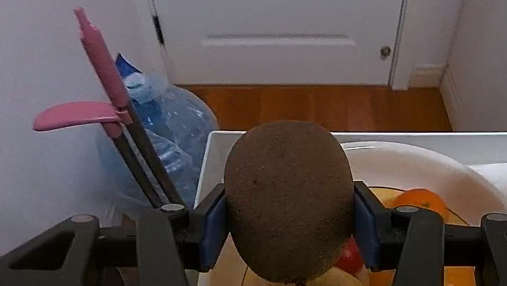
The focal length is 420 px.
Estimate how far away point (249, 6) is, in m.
1.214
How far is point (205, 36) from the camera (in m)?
1.295
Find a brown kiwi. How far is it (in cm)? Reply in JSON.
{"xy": [286, 175], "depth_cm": 13.1}
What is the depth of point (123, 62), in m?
1.122
